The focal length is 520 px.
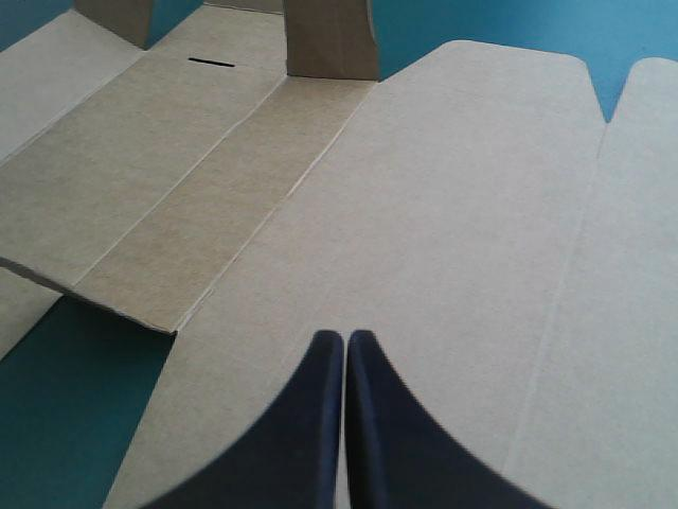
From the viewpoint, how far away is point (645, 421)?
24.2 cm

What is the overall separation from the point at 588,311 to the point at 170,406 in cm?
22.9

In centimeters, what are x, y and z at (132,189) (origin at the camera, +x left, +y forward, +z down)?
(15.8, 40.5, -3.1)

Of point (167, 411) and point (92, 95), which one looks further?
point (92, 95)

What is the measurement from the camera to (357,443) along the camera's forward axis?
0.083 m

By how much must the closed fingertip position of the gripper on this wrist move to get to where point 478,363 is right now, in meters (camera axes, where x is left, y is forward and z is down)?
(-0.071, 0.149, 0.037)

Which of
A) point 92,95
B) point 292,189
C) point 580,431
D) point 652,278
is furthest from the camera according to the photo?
point 92,95

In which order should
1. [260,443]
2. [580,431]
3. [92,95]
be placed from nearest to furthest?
[260,443] → [580,431] → [92,95]

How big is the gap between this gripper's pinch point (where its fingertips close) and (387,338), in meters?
0.170

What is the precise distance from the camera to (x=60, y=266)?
356mm

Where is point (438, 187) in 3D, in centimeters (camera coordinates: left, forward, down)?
(-7.1, 36.7, -3.0)

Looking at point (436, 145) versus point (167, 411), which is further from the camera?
point (436, 145)

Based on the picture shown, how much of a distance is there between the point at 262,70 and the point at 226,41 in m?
0.081

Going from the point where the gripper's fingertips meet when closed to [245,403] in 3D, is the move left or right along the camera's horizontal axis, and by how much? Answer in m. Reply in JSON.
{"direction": "left", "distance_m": 0.049}

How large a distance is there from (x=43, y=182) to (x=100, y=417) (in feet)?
0.750

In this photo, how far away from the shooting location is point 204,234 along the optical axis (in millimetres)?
361

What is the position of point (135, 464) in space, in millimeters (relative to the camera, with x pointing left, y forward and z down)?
(98, 257, 114)

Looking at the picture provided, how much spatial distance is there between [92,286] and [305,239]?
140 millimetres

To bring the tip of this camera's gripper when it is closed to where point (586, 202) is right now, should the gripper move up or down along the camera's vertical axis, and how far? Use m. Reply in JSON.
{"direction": "up", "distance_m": 0.050}

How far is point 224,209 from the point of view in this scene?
0.378 m

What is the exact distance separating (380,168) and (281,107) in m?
0.125

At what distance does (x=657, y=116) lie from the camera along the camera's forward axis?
0.391 meters

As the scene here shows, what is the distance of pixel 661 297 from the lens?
0.286 m

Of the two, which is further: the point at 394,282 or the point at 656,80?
the point at 656,80

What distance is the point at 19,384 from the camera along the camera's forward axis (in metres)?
0.297

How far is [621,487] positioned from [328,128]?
310 mm

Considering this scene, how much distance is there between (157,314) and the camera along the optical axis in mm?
319
